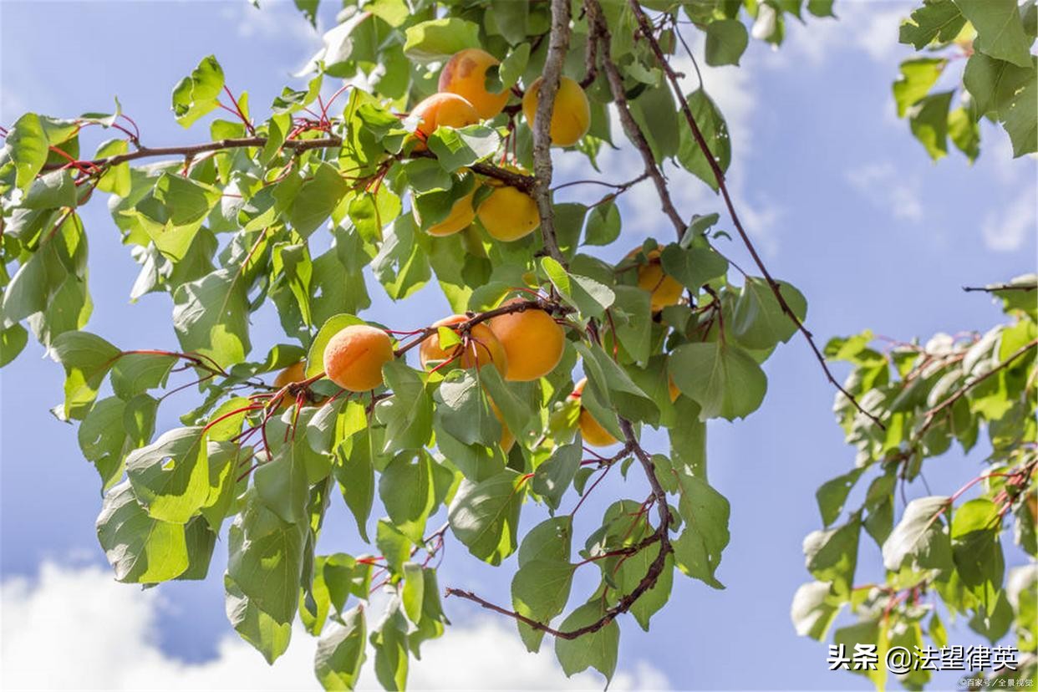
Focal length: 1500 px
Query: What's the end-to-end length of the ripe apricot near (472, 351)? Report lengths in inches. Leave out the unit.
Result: 1.7
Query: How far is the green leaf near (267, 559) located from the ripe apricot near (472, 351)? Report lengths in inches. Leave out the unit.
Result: 6.5
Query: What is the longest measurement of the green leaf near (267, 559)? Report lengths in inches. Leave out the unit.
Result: 2.9
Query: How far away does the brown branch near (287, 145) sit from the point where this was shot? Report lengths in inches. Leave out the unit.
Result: 36.5
